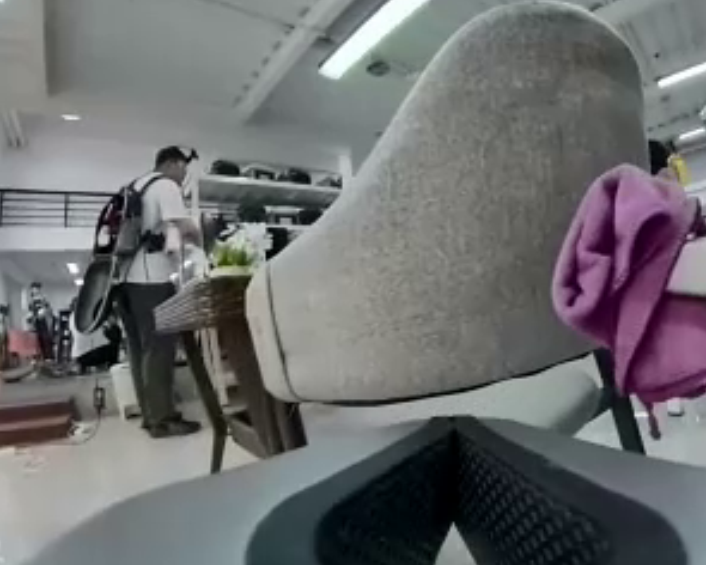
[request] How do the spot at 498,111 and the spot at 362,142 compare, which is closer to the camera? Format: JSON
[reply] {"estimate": "spot at 498,111"}
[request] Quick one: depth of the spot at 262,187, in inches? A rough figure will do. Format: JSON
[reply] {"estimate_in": 136}
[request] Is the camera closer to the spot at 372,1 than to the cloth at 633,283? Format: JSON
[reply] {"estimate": false}
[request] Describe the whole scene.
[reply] A grey fabric chair fills much of the view in a large, bright indoor space, with a gripper at the bottom edge and a piece of cloth hanging at the right. On the left, a person in a cap with gear on their back stands near a slatted wooden table with a potted plant on it. Behind them are shelves holding dark items, and long lights hang from the ceiling.
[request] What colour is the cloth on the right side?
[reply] The cloth is pinkish purple.
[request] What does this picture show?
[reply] It shows a close view of an upholstered chair in a large workspace, with a person standing beside a table in the background.
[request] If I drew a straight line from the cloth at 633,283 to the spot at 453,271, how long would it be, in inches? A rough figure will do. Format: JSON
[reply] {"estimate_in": 4}
